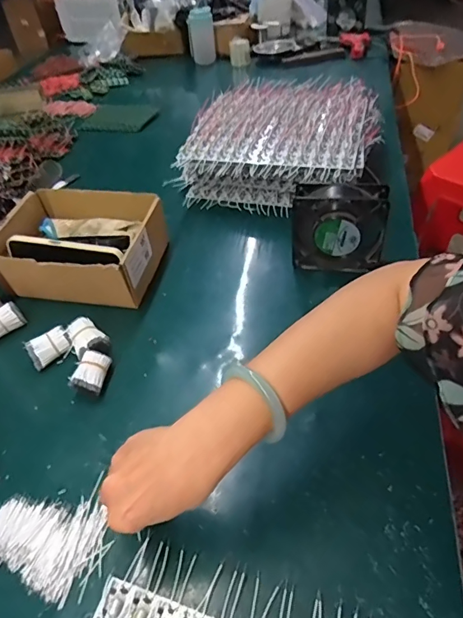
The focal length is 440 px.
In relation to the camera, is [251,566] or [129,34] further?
[129,34]

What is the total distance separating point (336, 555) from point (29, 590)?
26.7 cm

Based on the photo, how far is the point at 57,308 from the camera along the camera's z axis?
2.083 feet

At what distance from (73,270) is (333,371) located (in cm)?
38.8

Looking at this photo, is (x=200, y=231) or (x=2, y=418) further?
(x=200, y=231)

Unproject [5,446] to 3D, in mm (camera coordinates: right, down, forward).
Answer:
(-253, 154, 487)

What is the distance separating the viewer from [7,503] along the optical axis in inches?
17.15

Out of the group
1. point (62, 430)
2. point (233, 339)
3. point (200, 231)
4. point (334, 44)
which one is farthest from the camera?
point (334, 44)

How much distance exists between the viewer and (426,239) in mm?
1968

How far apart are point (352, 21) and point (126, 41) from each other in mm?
833

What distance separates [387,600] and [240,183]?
2.148ft

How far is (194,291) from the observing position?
0.638m

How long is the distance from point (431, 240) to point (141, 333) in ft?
5.683

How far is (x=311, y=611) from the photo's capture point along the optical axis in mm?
348

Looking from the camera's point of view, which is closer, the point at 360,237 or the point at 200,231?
the point at 360,237

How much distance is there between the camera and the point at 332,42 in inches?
60.61

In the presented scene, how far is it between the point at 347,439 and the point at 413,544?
0.106 metres

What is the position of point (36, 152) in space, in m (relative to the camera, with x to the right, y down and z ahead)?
(-0.437, -0.349, 0.975)

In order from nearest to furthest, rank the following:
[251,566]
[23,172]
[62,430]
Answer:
[251,566], [62,430], [23,172]

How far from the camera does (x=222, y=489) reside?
422 mm

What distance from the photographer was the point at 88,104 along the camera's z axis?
1270mm

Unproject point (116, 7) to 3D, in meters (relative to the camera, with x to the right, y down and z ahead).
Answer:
(-0.461, -1.208, 1.743)

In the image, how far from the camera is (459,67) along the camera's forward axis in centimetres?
182.8
